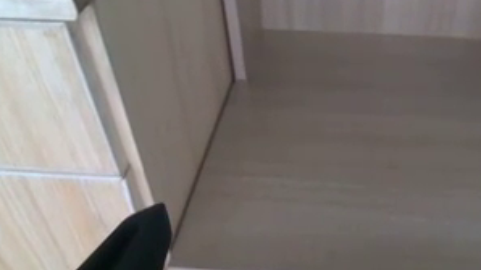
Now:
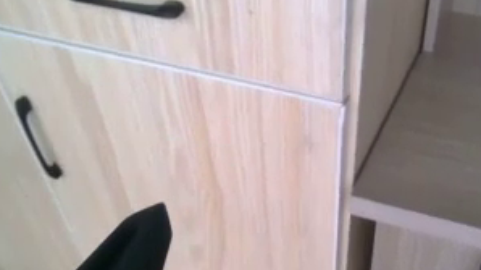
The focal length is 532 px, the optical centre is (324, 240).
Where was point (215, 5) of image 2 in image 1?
out of view
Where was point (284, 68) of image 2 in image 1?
[41, 149]
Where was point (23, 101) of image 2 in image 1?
out of view
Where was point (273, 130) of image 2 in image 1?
[56, 214]
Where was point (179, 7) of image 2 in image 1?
out of view
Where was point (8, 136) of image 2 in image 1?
out of view
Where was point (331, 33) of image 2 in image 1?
[79, 105]
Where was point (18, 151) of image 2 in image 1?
out of view
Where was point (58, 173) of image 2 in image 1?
out of view
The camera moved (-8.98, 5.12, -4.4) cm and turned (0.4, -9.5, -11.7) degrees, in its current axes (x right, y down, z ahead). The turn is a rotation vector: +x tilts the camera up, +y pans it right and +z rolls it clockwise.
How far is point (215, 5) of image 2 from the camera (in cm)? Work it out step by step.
Same point in image 1: out of view, so can't triangulate
Depth by eye ≈ 44.1 cm
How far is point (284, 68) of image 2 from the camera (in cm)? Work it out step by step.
Same point in image 1: (41, 149)
Lens distortion: small
With the camera's turn undone = (41, 149) rotated by (-0.4, 9.5, 11.7) degrees = (167, 116)
Parallax in x = 167 − 284 = -117 px
Pixels from centre = 167 − 324 = -157 px
Depth = (focal length × move right − pixels from centre × move ahead) / parallax = (532 × (-8.98) − (-157) × (-4.4)) / (-117) = (-4777.36 − 690.8) / (-117) = -5468.16 / (-117) = 46.7 cm
